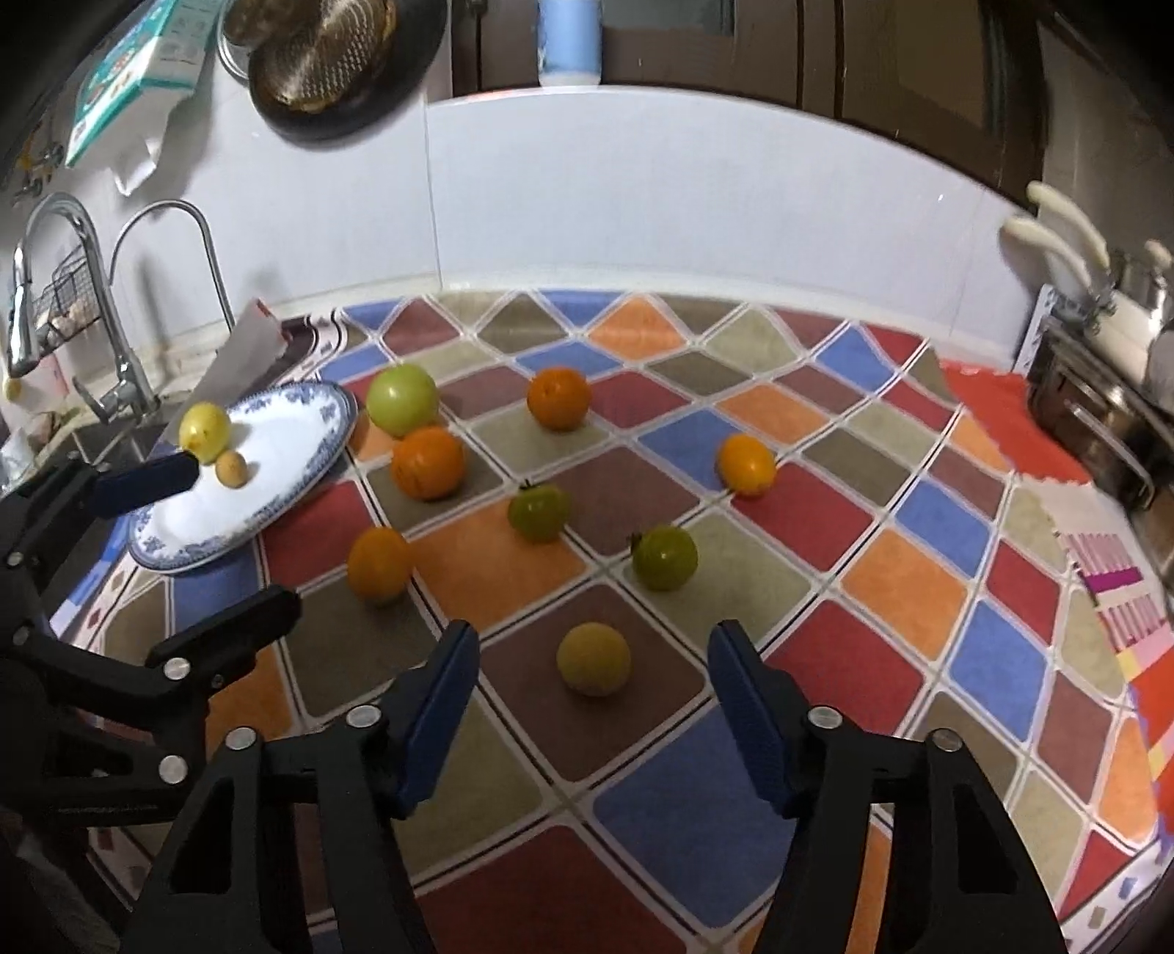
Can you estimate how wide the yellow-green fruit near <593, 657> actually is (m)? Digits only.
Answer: 0.027
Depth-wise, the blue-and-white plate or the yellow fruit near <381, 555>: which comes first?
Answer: yellow fruit
